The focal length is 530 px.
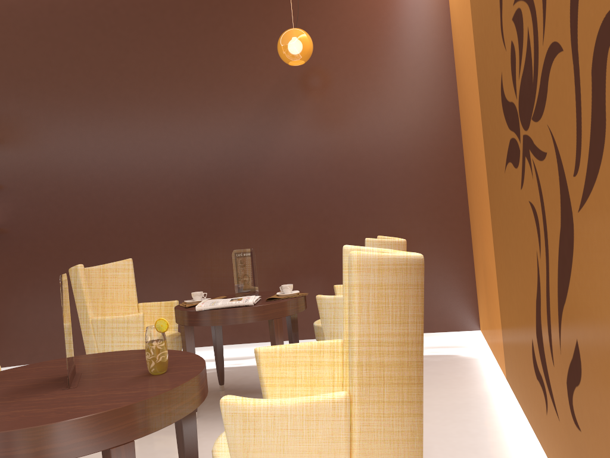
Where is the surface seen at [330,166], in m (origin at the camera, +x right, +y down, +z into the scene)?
(0.23, -0.58, 4.90)

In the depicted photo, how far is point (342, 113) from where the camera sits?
4.87 metres

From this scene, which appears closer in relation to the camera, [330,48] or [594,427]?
[594,427]

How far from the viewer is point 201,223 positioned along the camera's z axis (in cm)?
505

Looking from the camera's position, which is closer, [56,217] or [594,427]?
[594,427]

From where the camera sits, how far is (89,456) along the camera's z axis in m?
2.82

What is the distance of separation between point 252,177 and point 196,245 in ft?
2.77

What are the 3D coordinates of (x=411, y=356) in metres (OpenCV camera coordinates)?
(0.28, 0.33, 1.39)

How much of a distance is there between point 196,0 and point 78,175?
202 centimetres

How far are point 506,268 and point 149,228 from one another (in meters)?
3.45

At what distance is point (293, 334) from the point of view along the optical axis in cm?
375

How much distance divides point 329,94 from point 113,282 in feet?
8.29

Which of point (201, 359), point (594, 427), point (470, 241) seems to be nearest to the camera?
point (594, 427)

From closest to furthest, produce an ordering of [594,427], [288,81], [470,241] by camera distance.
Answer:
[594,427]
[470,241]
[288,81]

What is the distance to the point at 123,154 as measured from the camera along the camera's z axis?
5.08m

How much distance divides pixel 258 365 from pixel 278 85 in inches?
141

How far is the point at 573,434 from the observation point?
163cm

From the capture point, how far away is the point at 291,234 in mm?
4955

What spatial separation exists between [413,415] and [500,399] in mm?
1978

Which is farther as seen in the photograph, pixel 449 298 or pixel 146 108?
pixel 146 108

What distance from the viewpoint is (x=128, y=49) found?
16.7 ft

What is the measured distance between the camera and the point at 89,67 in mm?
5086

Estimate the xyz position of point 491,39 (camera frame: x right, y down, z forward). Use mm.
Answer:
(887, -904, 2517)
